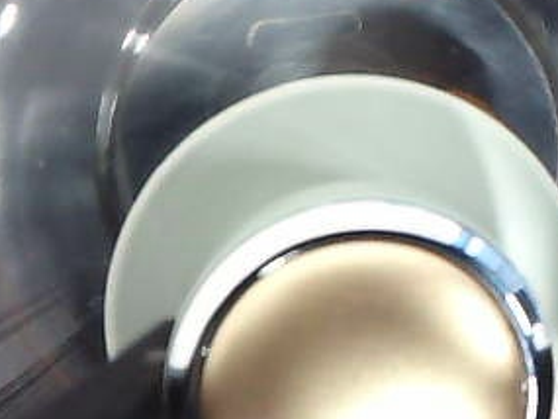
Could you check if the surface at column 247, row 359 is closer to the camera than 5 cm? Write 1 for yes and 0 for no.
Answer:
0
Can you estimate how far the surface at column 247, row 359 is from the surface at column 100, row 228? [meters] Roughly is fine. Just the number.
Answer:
0.16
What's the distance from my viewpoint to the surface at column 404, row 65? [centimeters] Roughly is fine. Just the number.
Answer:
25
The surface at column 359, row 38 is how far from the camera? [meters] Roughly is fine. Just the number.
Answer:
0.25
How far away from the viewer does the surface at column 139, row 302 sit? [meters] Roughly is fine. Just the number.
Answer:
0.13
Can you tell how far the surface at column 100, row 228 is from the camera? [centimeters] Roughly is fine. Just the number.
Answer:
26
